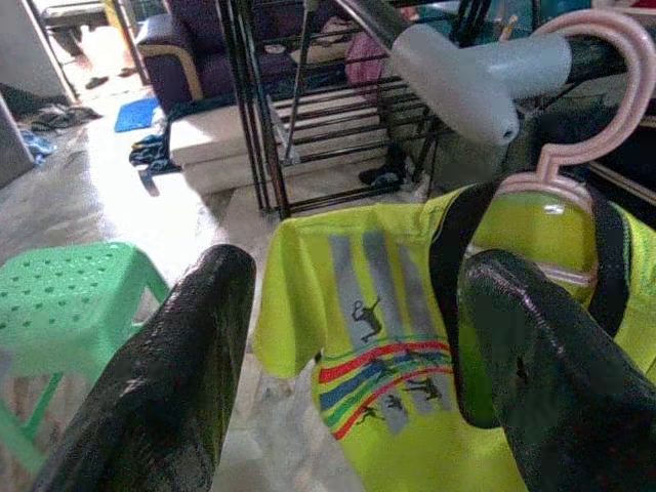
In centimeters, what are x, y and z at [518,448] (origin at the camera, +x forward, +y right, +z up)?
(7.7, 3.5, -3.8)

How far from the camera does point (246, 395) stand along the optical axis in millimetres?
972

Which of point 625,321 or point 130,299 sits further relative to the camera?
point 130,299

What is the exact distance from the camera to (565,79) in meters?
0.172

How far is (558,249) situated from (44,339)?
68.9 centimetres

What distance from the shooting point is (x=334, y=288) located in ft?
1.129

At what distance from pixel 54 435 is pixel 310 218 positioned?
0.937 meters

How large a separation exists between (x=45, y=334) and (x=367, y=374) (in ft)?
1.696

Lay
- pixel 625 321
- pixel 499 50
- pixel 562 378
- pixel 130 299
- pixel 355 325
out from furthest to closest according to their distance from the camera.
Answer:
1. pixel 130 299
2. pixel 355 325
3. pixel 625 321
4. pixel 499 50
5. pixel 562 378

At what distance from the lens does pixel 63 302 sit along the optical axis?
0.671 metres

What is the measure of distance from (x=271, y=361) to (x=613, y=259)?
305 mm

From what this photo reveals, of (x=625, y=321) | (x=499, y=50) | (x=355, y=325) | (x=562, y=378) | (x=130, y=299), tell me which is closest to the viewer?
(x=562, y=378)

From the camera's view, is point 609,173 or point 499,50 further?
point 609,173

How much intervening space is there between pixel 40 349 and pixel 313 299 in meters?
0.500

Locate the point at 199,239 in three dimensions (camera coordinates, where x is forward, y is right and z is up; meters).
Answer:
(1.451, -0.459, 0.021)

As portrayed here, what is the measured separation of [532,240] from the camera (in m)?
0.234

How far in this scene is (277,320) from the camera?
38.5 cm

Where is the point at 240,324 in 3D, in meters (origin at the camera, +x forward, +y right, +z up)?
(0.089, -0.019, -0.017)

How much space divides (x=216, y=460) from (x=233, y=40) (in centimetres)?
92.2

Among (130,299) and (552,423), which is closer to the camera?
(552,423)

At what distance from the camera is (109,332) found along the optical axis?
641mm

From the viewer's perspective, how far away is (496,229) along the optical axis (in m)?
0.244

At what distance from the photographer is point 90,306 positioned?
2.146 ft
